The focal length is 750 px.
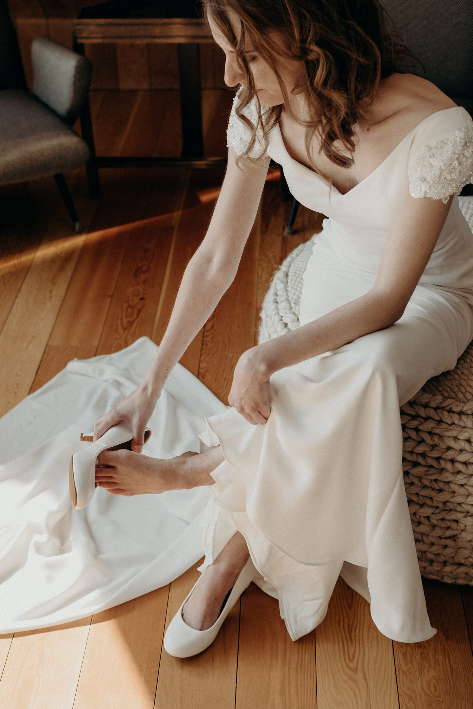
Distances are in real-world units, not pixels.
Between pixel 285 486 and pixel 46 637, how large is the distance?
58cm

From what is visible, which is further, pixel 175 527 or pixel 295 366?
pixel 175 527

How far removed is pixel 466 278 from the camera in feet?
4.67

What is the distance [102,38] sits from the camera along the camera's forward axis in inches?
97.7

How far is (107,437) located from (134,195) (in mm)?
1608

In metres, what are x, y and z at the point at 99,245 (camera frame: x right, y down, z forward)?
(-0.46, -0.37, 2.47)

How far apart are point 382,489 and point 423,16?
1.88 meters

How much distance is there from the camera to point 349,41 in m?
1.15

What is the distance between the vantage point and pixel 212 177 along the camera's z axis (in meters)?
2.84

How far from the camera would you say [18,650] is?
1.42m

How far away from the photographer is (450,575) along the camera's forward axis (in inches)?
57.4

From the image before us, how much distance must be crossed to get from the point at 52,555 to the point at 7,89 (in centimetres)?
184

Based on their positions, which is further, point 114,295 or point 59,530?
point 114,295

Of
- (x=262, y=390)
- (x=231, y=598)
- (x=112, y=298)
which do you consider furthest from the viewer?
(x=112, y=298)

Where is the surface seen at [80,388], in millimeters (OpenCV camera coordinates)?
(-404, 86, 1923)

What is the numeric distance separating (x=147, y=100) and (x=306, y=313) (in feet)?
7.27

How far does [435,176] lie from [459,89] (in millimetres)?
1499

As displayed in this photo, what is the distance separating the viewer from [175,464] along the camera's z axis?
1355 millimetres

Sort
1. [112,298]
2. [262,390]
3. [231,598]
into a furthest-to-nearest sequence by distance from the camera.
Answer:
[112,298]
[231,598]
[262,390]

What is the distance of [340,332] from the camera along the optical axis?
1232mm

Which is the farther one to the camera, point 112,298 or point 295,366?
point 112,298

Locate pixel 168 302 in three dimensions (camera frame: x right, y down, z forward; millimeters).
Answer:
(-205, -157, 2228)

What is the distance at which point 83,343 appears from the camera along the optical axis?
2.09m
